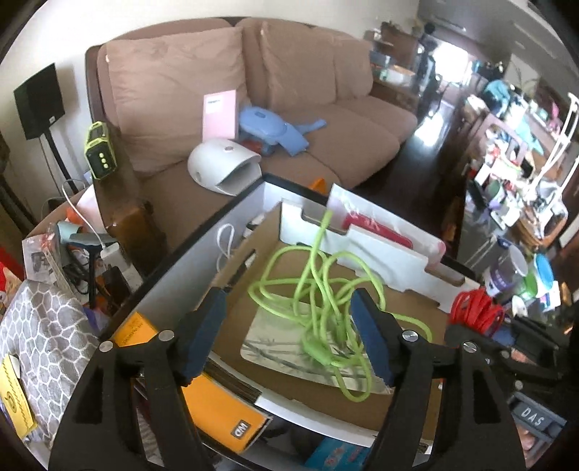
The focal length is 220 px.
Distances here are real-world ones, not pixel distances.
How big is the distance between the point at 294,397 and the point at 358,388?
0.059 meters

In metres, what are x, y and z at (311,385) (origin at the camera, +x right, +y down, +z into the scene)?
(0.022, 0.140, 0.171)

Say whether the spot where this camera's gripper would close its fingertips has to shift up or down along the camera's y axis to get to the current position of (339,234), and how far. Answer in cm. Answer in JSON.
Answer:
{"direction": "up", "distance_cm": 3.3}

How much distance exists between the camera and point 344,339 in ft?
0.604

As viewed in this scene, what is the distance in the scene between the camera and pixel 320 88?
1.051 m

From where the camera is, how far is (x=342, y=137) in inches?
34.53

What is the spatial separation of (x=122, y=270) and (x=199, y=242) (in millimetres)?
336

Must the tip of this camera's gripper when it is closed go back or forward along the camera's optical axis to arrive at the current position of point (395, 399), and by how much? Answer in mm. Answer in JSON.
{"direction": "back", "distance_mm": 85}

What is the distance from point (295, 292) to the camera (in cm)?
23.3

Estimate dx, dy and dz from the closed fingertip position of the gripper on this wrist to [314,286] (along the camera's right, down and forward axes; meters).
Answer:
(0.027, 0.018, 0.087)

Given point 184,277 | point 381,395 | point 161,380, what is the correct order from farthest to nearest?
point 184,277 > point 381,395 > point 161,380

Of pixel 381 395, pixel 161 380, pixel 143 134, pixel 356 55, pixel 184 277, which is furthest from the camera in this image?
pixel 356 55

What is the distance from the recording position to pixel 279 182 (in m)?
0.297

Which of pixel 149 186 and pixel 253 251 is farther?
pixel 149 186

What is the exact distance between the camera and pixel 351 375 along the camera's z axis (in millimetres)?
170

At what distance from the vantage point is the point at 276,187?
0.300m

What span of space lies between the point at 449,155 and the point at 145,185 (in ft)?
7.142

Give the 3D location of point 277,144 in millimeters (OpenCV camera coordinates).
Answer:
(-33, -296, 704)

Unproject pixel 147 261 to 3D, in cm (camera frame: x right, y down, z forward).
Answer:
(-27.0, 5.5, 36.9)

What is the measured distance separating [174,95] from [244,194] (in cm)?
57.0

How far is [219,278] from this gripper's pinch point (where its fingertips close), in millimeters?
76

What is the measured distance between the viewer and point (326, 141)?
823 millimetres

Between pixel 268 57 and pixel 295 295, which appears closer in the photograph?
pixel 295 295

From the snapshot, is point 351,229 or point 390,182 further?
point 390,182

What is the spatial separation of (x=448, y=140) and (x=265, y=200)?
243.7 cm

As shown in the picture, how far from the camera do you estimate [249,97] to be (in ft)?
2.737

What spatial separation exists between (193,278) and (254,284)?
0.229ft
